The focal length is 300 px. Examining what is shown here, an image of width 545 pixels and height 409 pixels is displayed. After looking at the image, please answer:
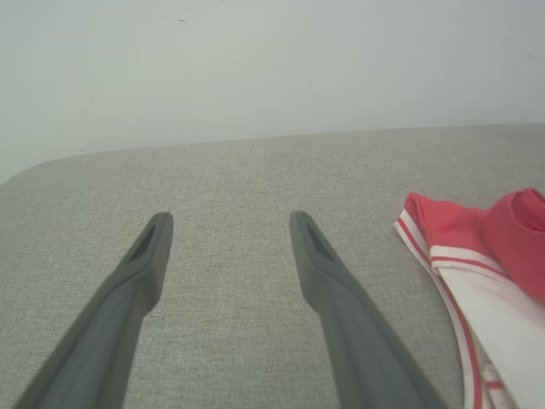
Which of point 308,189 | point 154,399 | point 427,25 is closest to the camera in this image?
point 154,399

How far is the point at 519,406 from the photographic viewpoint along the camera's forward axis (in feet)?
0.493

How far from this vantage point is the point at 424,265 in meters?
0.234

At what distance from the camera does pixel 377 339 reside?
0.207ft

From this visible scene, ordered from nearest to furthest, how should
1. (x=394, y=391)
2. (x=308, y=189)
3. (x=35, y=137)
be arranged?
(x=394, y=391) < (x=308, y=189) < (x=35, y=137)

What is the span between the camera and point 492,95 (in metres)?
0.628

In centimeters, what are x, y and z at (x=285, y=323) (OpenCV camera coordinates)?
(0.8, 7.9, 20.0)

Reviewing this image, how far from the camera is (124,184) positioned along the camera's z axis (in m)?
0.348

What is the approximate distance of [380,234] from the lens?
261mm

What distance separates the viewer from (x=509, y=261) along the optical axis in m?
0.200

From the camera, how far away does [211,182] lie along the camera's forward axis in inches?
13.32

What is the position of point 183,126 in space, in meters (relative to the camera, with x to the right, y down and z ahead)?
(-0.190, -0.167, 0.613)

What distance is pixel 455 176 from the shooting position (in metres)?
0.330

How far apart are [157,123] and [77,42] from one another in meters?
0.204

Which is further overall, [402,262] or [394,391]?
[402,262]

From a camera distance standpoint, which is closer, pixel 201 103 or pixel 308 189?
pixel 308 189

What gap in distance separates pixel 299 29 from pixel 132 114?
37.1cm

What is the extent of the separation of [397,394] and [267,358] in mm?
144

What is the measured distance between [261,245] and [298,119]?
43.4 cm

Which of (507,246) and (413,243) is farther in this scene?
(413,243)

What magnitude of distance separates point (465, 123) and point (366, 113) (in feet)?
0.726

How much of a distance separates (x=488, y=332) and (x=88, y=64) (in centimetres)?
68.5

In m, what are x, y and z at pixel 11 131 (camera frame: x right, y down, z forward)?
(-0.584, -0.164, 0.589)
